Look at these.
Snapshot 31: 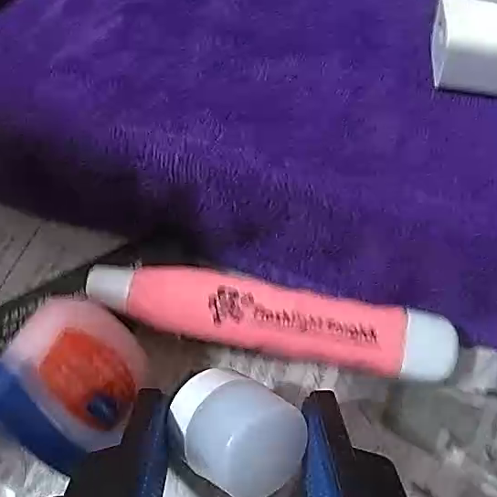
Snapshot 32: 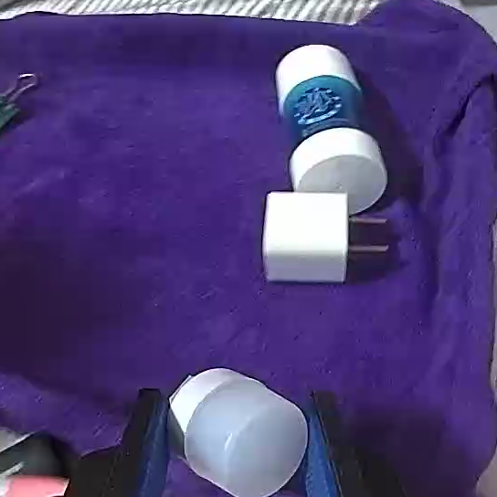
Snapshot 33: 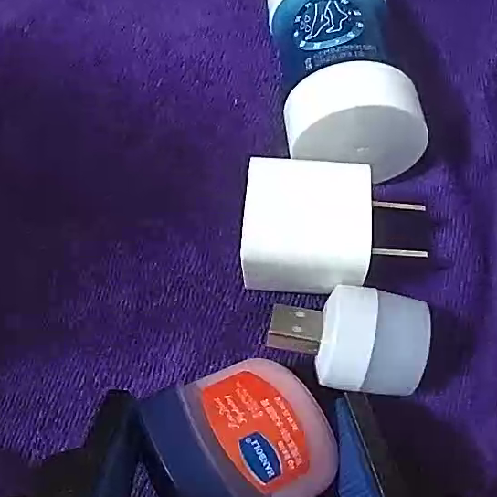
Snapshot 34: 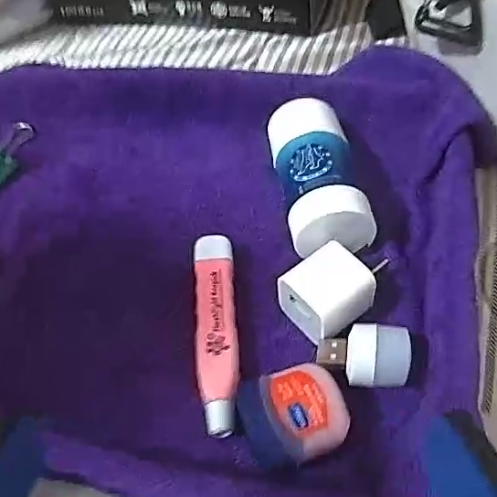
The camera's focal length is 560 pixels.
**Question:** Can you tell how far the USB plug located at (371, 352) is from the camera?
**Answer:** Maybe 7.8 inches.

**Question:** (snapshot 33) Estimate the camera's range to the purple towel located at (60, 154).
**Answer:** Approximately 6.5 inches.

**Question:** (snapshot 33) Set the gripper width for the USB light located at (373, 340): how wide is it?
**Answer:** Roughly 0.9 inches.

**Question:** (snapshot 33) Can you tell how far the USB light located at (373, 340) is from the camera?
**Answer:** The camera is 4.4 inches from the USB light located at (373, 340).

